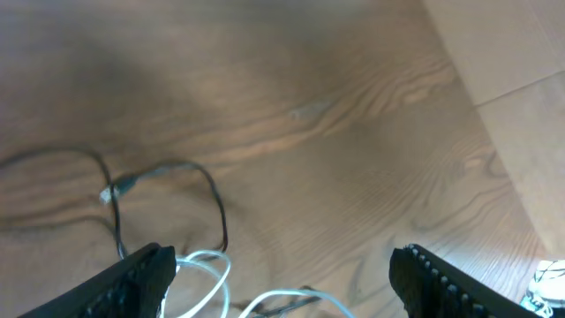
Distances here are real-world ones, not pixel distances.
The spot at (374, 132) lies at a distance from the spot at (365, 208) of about 135 millimeters.
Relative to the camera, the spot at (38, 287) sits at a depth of 224 millimeters.
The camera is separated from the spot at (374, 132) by 489 millimeters.
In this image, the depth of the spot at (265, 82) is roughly 397 millimeters.
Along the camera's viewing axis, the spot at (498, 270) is 567 millimeters out.
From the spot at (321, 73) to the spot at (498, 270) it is 525 millimeters.
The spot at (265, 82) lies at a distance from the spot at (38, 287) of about 317 millimeters.
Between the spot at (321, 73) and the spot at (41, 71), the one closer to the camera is the spot at (41, 71).
